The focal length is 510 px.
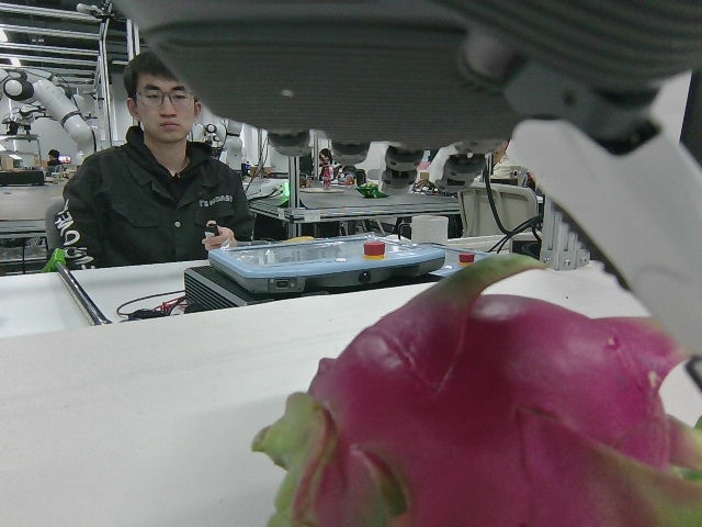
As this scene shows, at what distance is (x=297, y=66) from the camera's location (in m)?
0.083

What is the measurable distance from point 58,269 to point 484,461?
111.8 cm

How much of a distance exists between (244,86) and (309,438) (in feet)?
0.336

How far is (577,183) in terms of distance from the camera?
84 mm

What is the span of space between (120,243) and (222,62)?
4.390 feet

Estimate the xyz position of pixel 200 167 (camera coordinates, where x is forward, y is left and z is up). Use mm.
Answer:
(1386, 417, 256)

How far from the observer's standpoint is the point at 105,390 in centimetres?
33.0

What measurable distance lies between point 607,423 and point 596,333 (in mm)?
28

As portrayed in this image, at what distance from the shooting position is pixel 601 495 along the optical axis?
11.8 cm

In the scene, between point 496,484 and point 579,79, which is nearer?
point 579,79

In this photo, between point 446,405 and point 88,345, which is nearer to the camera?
point 446,405

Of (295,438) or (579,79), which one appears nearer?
(579,79)

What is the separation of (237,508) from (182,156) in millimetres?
1254

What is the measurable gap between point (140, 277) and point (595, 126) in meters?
1.038

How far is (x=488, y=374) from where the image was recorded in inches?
5.43

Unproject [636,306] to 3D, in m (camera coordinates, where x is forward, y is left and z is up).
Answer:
(0.520, -0.291, -0.047)

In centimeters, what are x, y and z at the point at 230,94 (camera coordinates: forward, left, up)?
(9.1, 2.2, 3.0)

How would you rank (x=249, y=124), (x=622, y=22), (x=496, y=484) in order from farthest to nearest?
(x=496, y=484)
(x=249, y=124)
(x=622, y=22)

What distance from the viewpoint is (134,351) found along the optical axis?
39.5 cm

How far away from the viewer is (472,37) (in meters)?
0.076

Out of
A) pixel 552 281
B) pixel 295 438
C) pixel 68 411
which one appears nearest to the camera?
pixel 295 438

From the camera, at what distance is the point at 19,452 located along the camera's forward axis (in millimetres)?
260

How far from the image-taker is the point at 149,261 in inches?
51.38
